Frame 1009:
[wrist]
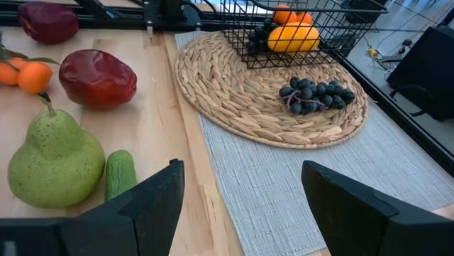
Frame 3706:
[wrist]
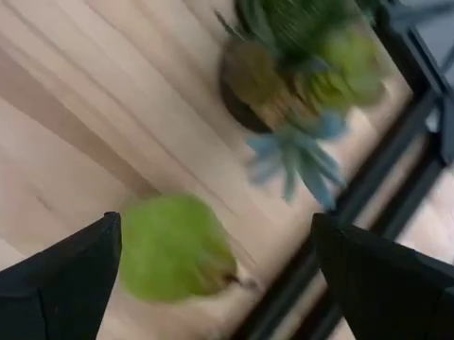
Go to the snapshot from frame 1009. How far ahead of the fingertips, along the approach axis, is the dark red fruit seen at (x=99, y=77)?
19.0 centimetres from the fingertips.
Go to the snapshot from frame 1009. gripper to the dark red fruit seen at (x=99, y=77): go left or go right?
Pretty sure it's left.
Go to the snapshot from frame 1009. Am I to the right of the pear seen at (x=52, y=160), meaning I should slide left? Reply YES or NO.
YES
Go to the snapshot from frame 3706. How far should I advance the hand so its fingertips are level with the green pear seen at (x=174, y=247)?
6.7 centimetres or so.
